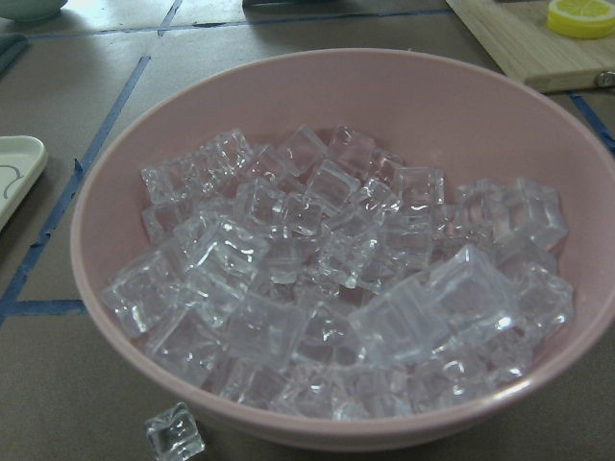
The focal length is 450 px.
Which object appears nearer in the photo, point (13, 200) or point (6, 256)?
point (6, 256)

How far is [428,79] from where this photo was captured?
23.0 cm

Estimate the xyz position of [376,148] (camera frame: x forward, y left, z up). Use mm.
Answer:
(251, -38, 48)

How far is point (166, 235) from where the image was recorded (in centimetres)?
20.2

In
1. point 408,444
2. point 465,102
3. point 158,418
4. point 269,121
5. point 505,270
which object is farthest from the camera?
point 269,121

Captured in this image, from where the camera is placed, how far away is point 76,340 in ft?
0.79

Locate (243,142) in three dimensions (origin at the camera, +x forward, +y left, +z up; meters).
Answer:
(0.242, 0.035, 0.049)

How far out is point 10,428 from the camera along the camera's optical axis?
20.8cm

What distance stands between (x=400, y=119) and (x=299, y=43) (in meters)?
0.28

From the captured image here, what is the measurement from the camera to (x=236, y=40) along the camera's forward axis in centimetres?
49.3

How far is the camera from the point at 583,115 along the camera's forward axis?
35.1cm

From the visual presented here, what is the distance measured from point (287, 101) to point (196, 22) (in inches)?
14.44

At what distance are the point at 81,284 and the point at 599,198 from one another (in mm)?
183

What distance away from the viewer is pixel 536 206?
0.18 m

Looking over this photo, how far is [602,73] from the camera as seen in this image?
0.37 meters

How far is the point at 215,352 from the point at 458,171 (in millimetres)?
159

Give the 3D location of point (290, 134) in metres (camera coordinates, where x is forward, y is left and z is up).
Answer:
(0.253, 0.010, 0.056)

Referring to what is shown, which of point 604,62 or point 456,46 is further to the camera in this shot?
point 456,46

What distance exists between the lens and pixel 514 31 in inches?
16.76

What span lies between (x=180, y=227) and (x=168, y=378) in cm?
9.3

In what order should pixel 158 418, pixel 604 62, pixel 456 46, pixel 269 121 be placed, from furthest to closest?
pixel 456 46 → pixel 604 62 → pixel 269 121 → pixel 158 418

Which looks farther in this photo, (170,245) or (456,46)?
(456,46)

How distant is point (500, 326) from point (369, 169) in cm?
12.4
